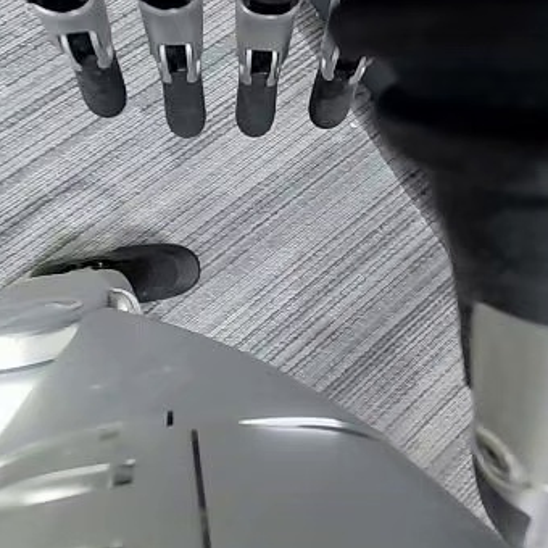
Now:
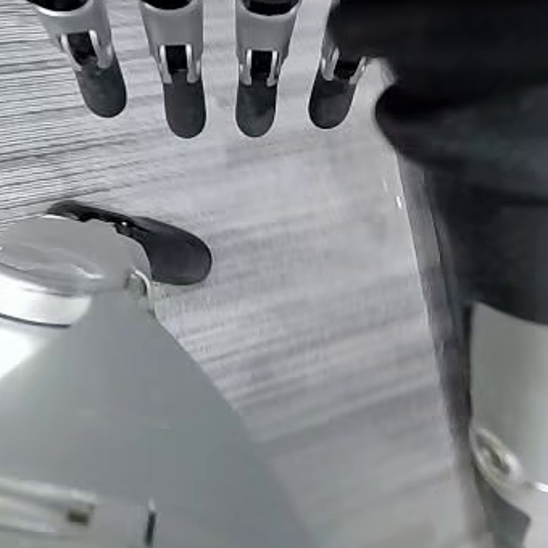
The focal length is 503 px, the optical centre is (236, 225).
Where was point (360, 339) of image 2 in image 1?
[367, 276]
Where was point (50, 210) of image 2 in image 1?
[34, 282]
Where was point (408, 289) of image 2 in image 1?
[393, 212]
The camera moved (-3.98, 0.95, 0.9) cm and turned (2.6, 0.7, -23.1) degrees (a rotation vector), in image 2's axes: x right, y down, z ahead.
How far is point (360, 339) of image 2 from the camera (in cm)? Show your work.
In image 1: (367, 276)
Lens distortion: small
Corrected for the turn = (367, 276) rotated by (-2.6, -0.7, 23.1) degrees = (326, 345)
Shift in x = 326 - 360 = -34 px
Pixels from centre = 326 - 236 = 90 px
Depth = (focal length × move right - pixels from centre × move ahead) / shift = (503 × (-3.98) - 90 × 0.9) / (-34) = (-2001.94 - 81) / (-34) = -2082.94 / (-34) = 61.3 cm
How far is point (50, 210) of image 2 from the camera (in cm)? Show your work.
In image 1: (34, 282)
Lens distortion: small
Corrected for the turn = (34, 282) rotated by (-2.6, -0.7, 23.1) degrees = (16, 219)
Shift in x = 16 - 50 = -34 px
Pixels from centre = 16 - 236 = -220 px
Depth = (focal length × move right - pixels from centre × move ahead) / shift = (503 × (-3.98) - (-220) × 0.9) / (-34) = (-2001.94 - (-198)) / (-34) = -1803.94 / (-34) = 53.1 cm
